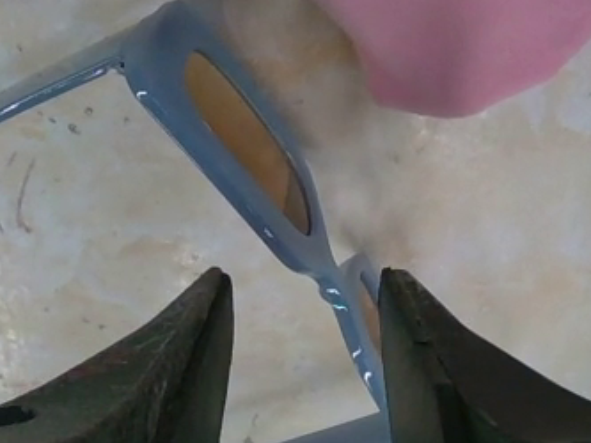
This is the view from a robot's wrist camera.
Question: From the camera, how far is the point at (151, 89)?
Answer: 5.0 in

Question: Where along the depth axis is the point at (588, 380), counting from the camera?
Answer: 9.2 in

Question: Give me the depth of the point at (522, 147).
Answer: 7.1 in

Question: Depth reading at the point at (485, 45)?
Answer: 5.2 in

Question: In this photo, does the point at (471, 57) lie less than 2 in from the point the shot was taken from? Reply YES or NO.
Answer: NO

Question: Next, the distance between the point at (394, 2) and the point at (588, 380).
Answer: 6.4 in

